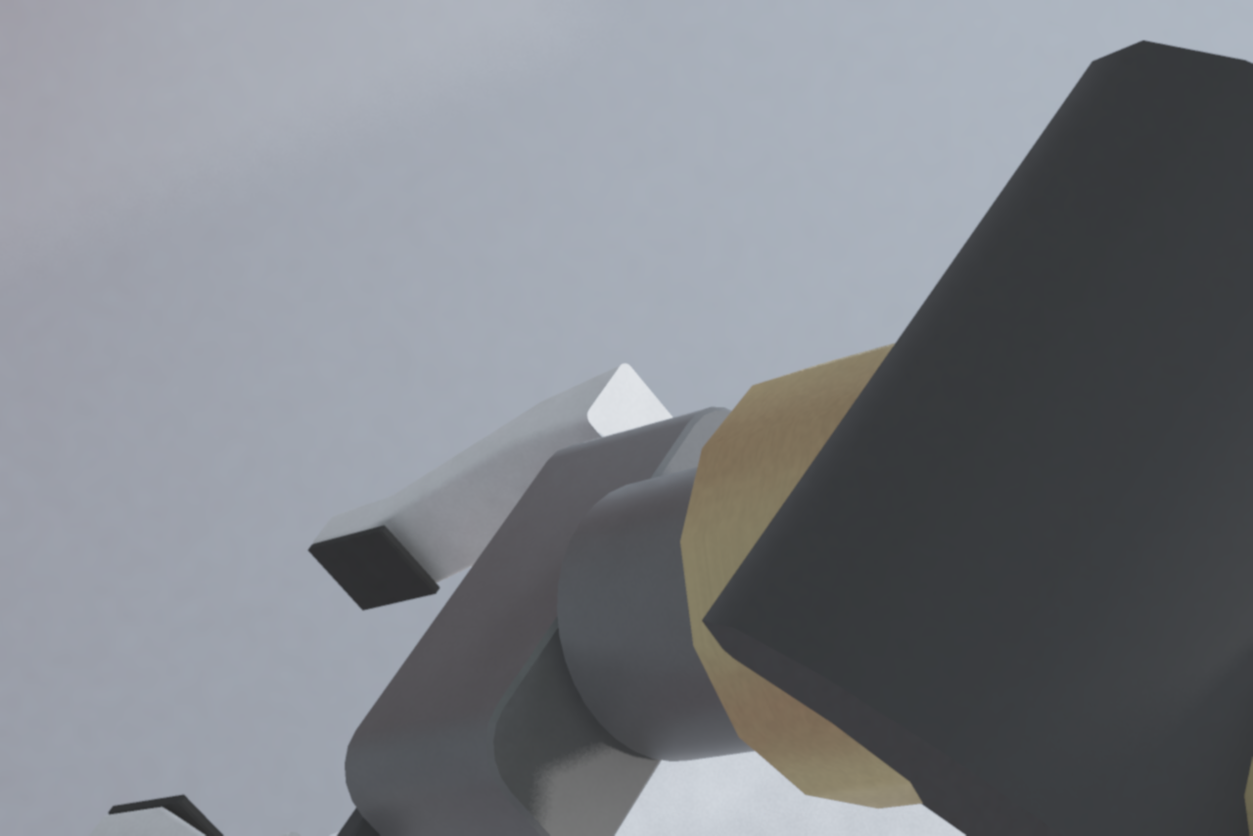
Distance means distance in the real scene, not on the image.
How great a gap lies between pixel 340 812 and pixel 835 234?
0.432 m

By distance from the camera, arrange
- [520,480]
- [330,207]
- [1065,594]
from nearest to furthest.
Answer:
[1065,594]
[520,480]
[330,207]

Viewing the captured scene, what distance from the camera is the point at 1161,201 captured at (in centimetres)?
41.4

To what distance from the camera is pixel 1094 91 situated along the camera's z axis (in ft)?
1.452

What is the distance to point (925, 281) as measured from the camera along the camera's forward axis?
166.8 cm

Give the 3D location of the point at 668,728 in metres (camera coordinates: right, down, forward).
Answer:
(0.007, 0.054, 0.510)

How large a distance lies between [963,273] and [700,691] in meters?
0.096

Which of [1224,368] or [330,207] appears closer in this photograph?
[1224,368]

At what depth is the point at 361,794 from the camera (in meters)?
0.535

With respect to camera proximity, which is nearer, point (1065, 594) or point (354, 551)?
point (1065, 594)

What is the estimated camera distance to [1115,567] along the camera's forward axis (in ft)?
1.303

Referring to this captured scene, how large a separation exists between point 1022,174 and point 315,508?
1226 mm

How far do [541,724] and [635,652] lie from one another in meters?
0.024

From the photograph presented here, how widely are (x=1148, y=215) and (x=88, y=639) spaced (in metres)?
1.290

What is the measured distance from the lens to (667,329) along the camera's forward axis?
1664 millimetres

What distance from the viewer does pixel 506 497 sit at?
0.630 meters

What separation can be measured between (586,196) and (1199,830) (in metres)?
1.296

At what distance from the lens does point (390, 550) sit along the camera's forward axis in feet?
2.101

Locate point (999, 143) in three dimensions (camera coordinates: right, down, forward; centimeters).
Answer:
(21.6, -15.9, 168.1)

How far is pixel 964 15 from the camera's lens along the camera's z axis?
5.554 feet

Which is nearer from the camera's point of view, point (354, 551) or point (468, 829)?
point (468, 829)

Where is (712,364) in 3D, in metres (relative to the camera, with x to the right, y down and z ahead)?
(0.049, -0.030, 1.661)

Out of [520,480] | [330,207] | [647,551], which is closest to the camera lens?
[647,551]
